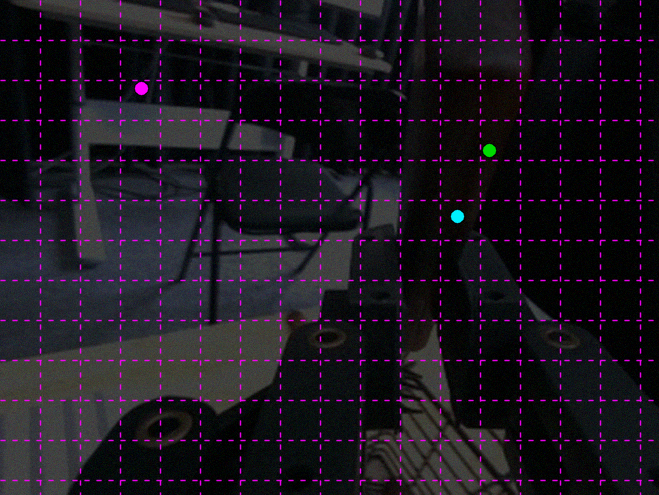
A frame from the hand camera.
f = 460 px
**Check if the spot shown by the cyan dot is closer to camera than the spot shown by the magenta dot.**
Yes.

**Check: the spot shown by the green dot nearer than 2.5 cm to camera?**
No.

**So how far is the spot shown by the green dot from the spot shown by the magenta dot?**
197 cm.

